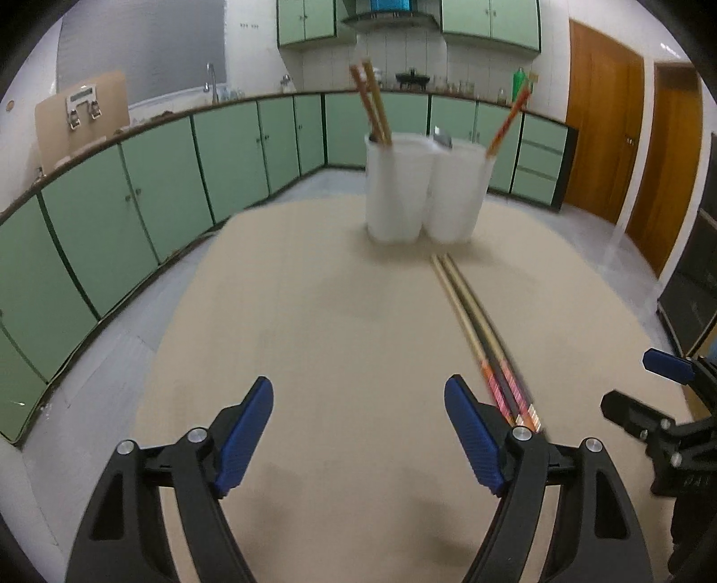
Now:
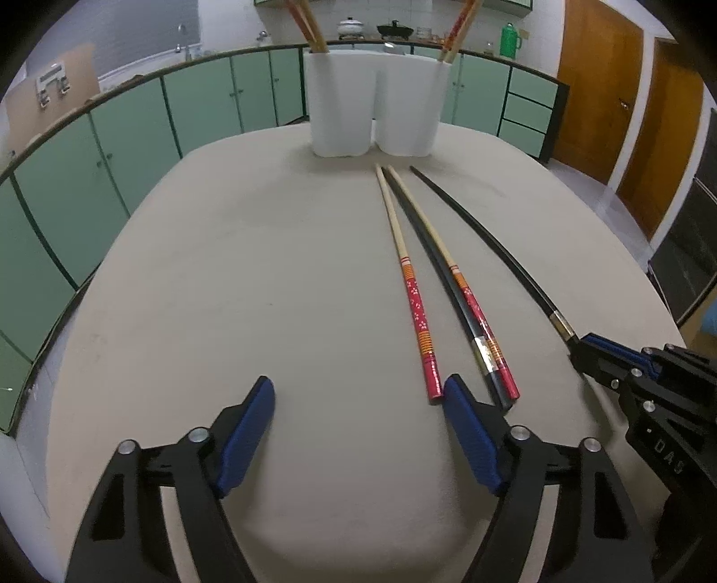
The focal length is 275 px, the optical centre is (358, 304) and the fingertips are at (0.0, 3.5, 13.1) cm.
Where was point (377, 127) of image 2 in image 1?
[426, 216]
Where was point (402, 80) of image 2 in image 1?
[454, 177]
